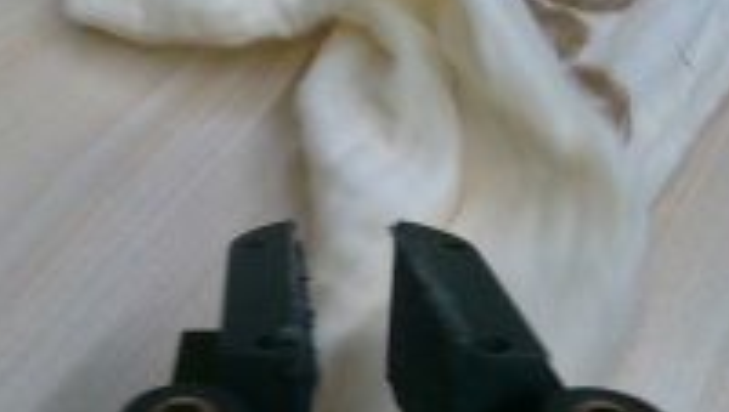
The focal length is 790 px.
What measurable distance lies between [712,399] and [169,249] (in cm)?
10.6

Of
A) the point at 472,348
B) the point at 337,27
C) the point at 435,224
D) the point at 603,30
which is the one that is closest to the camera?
the point at 472,348

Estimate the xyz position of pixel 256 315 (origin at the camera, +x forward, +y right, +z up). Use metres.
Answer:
(0.082, -0.011, -0.012)

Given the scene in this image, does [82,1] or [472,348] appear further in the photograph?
[82,1]

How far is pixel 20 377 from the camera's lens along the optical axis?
0.425 ft

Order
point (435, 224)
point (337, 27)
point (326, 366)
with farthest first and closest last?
1. point (337, 27)
2. point (435, 224)
3. point (326, 366)

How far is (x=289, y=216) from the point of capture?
0.16 meters

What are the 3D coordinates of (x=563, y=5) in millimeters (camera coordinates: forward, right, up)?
(195, 46, 47)

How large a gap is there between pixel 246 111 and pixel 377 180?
3.9 centimetres

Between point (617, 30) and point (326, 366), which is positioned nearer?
point (326, 366)

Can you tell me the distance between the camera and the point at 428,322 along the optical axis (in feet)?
0.29

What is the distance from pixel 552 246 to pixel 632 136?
0.05m

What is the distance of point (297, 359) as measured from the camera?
0.254 ft

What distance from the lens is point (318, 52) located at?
0.17m

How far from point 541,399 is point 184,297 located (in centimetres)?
8.4

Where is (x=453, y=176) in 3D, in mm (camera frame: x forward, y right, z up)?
(152, 16, 5)

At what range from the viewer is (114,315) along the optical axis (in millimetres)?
139

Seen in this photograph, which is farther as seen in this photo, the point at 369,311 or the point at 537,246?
the point at 537,246

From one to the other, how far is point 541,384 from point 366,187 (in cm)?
7.0

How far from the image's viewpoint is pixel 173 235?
14.9cm

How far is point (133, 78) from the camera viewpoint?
165 mm

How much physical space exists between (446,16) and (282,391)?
0.10 meters

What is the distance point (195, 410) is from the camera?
7.0cm
